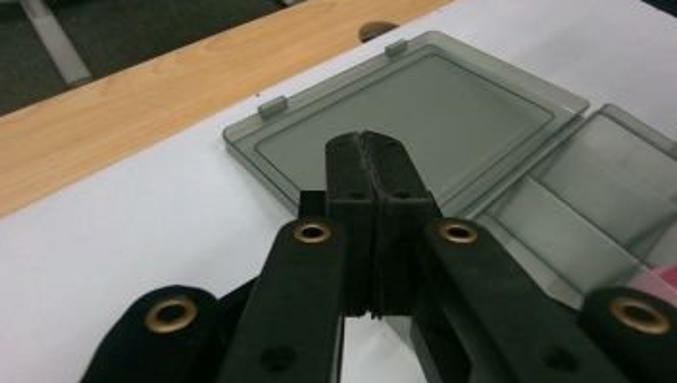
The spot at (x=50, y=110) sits 28.6 cm from the camera.
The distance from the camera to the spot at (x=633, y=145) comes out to 25.3 cm.
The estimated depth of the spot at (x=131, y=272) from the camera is 20.7 cm.
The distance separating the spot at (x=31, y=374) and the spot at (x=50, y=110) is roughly 18.7 cm.
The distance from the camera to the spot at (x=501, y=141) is 27.1 cm.
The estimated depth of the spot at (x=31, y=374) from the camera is 17.6 cm.
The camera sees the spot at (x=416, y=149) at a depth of 26.9 cm.
